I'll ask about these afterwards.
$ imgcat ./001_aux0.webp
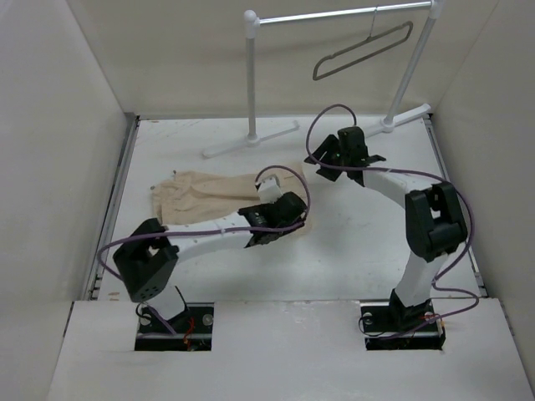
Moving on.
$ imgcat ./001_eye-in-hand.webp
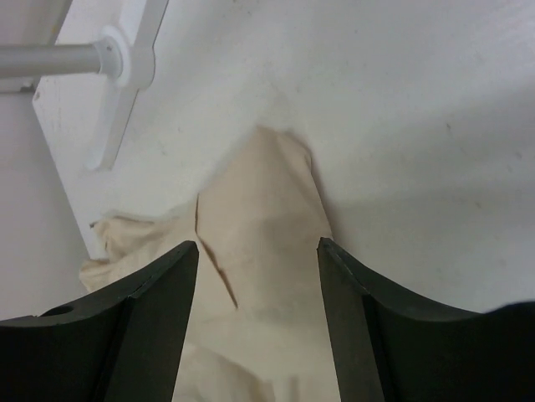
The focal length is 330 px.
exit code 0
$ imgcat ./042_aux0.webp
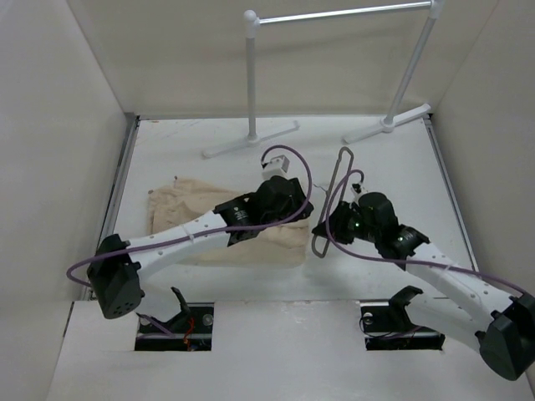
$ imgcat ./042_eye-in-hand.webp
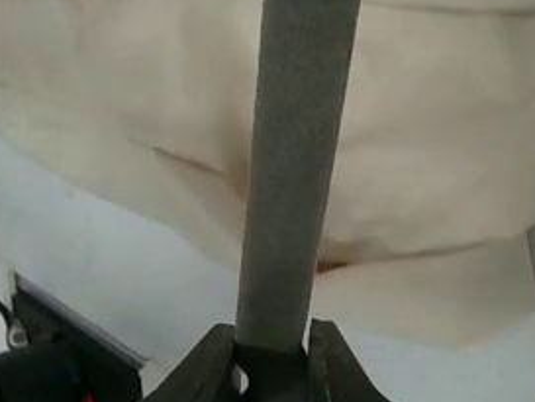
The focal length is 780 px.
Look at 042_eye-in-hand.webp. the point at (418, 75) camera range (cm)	24.1
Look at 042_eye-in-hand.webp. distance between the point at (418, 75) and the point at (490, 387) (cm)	11.5
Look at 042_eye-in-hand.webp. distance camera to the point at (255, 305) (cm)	12.7
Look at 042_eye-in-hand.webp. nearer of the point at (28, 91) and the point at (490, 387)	point at (490, 387)
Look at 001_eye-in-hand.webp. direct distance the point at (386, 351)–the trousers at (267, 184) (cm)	14.8
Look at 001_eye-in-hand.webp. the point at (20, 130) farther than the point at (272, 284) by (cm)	46.1
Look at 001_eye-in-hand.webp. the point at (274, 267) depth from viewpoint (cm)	20.6
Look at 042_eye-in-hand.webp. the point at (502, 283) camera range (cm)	24.3
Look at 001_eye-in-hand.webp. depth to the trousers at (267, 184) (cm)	20.5
